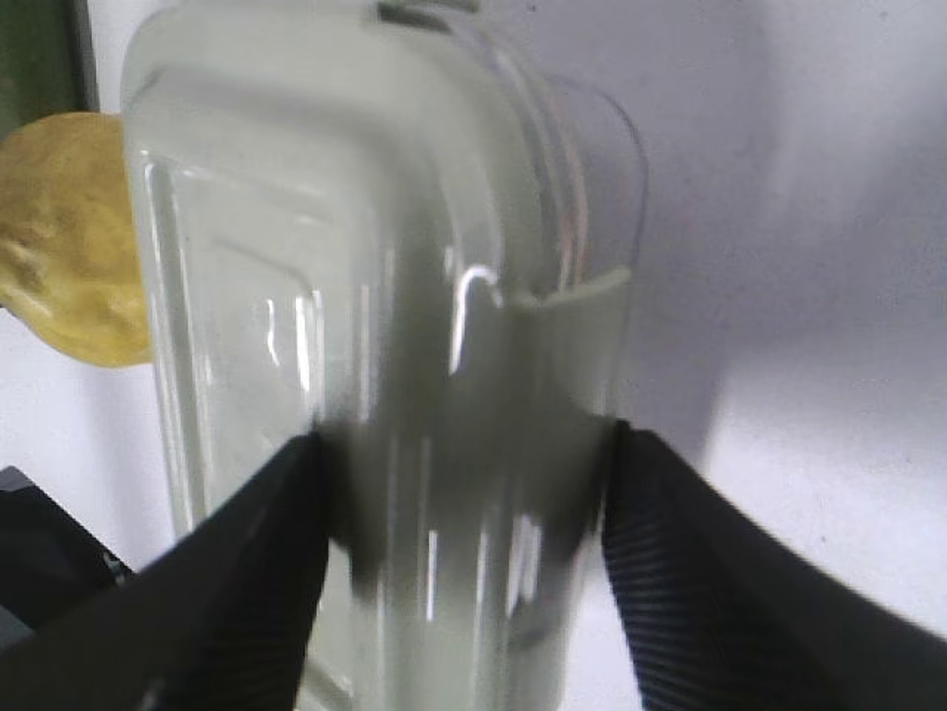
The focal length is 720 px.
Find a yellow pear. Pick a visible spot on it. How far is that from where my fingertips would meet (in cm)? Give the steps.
Where the fingertips would meet: at (469, 481), depth ≈ 12.1 cm
Yellow pear: at (70, 277), depth ≈ 19.2 cm
Ahead = object depth - fingertip depth = 19.2 - 12.1 = 7.1 cm
Right of the fingertips ≈ -10.5 cm
Down from the fingertips ≈ -3.9 cm
Straight-line distance = sqrt(ahead^2 + right^2 + down^2) = sqrt(7.1^2 + (-10.5)^2 + (-3.9)^2) = 13.3 cm
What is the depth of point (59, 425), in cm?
38.7
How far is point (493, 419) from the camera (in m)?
0.097
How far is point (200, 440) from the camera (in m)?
0.147
